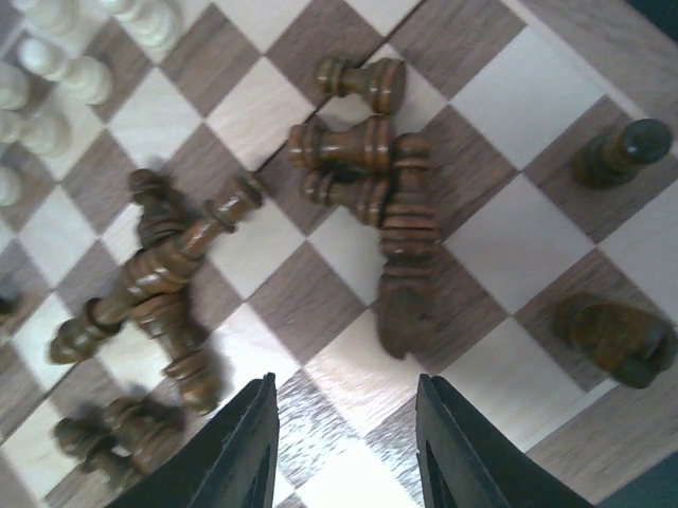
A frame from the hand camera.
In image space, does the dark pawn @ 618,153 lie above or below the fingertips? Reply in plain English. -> The dark pawn @ 618,153 appears above the fingertips in the camera image.
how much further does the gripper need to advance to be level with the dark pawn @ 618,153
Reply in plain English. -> The forward distance from the fingertips along the approach axis to the dark pawn @ 618,153 is 2.7 cm.
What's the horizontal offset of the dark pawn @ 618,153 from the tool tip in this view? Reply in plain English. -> The arm's lateral step to align the jaws with the dark pawn @ 618,153 is 6.3 cm to the right.
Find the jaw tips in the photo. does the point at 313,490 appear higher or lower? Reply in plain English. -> In the photo, the point at 313,490 appears lower than the jaw tips.
